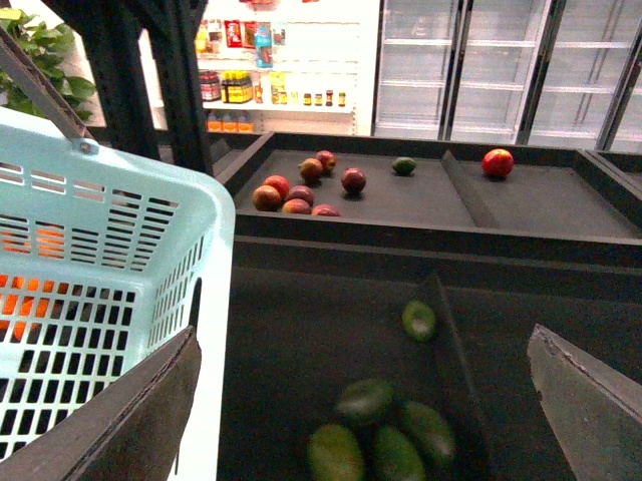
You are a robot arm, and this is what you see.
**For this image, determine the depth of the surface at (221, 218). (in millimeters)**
343 millimeters

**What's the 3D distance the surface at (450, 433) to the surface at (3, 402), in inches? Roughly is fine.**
20 inches

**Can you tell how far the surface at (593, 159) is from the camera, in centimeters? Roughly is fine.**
106 centimeters

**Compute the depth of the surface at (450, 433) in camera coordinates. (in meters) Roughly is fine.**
0.53 meters

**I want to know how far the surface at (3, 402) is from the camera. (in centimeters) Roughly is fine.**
37 centimeters

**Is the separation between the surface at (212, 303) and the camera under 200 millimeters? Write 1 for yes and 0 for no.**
0

